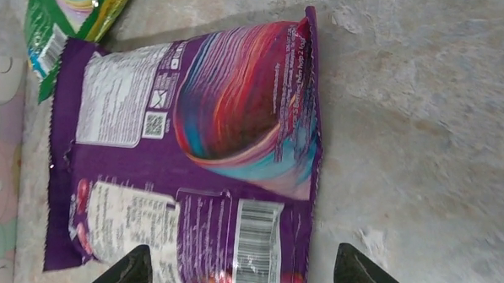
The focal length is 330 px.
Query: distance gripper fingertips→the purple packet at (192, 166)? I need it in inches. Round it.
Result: About 2 in straight-line.
